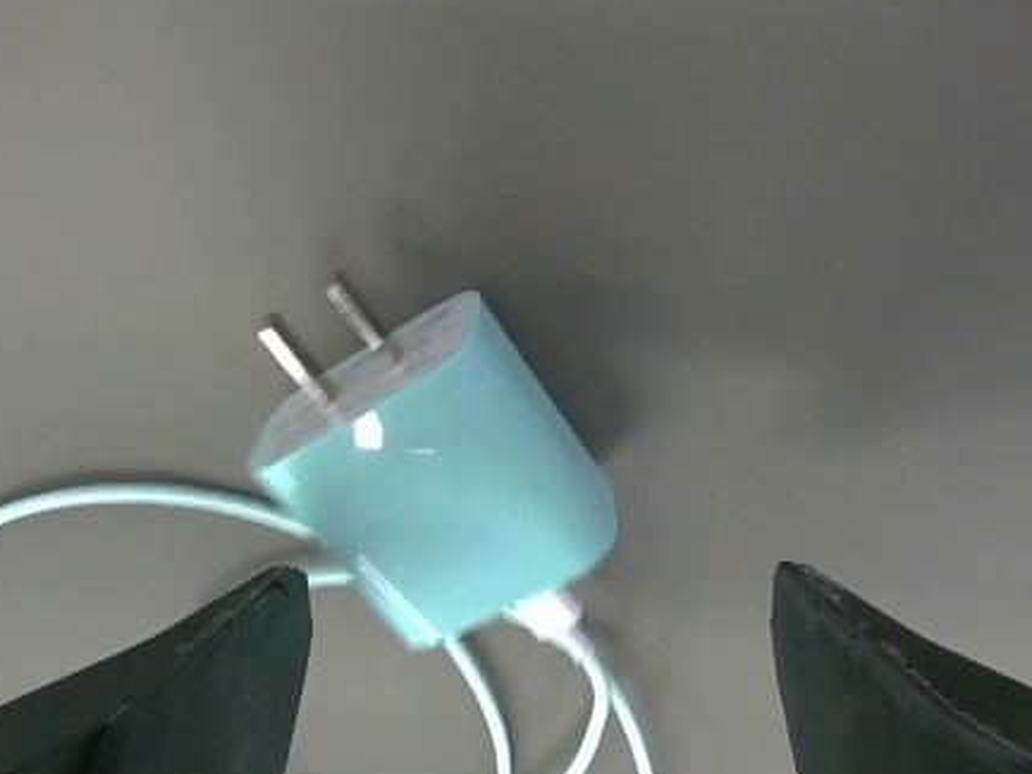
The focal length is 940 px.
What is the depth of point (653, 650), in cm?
19.2
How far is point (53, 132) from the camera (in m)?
0.137
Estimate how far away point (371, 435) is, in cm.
13.2
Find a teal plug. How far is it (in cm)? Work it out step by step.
Location: (426, 459)
Endpoints: (310, 529), (531, 374)
Apparent span = sqrt((531 - 310)^2 + (529 - 374)^2) = 270 px
Actual span: about 4.1 cm
Distance = focal length * actual span / apparent span = 940 * 4.1 / 270 = 14.3 cm
